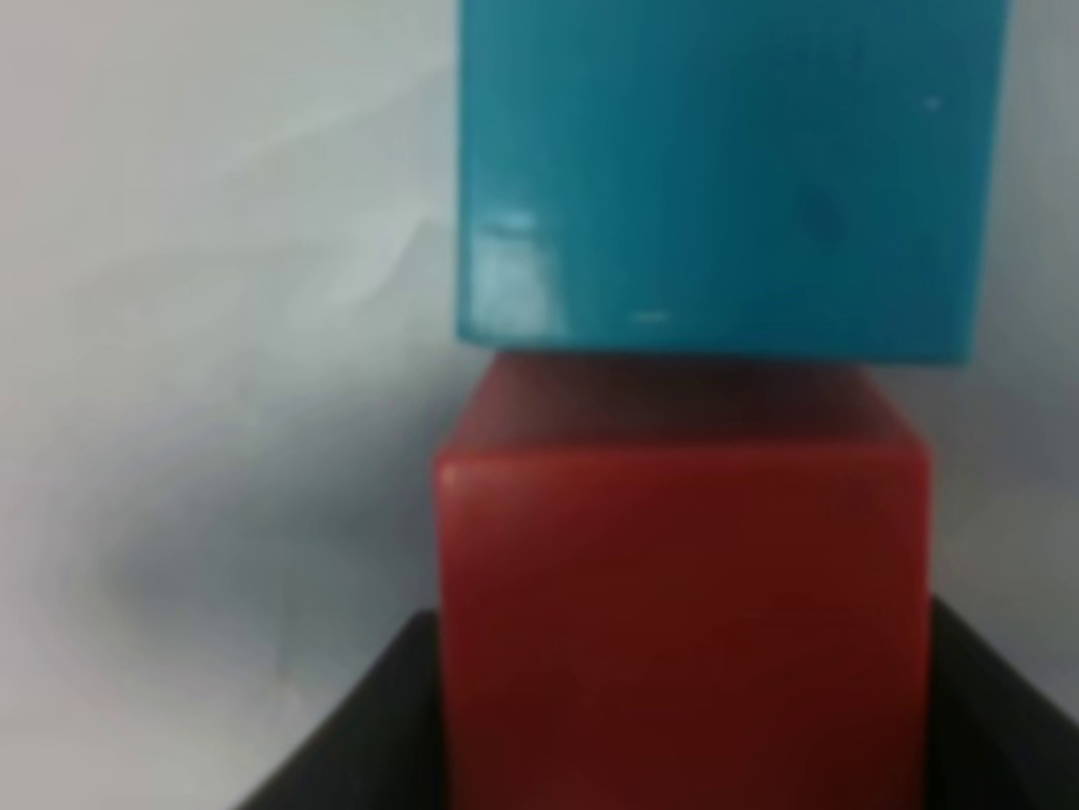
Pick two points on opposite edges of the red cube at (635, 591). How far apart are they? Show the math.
True span: about 3.8 cm
Edge pixels: (444, 591), (926, 591)
Apparent span = 926 - 444 = 482 px
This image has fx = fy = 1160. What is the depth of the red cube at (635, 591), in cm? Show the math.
Distance = focal length * true span / apparent span = 1160 * 3.8 / 482 = 9.1 cm
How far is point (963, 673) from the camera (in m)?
0.10
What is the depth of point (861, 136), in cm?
8.6
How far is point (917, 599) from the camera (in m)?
0.09
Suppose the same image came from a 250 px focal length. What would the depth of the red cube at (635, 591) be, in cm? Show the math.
Distance = focal length * true span / apparent span = 250 * 3.8 / 482 = 2.0 cm
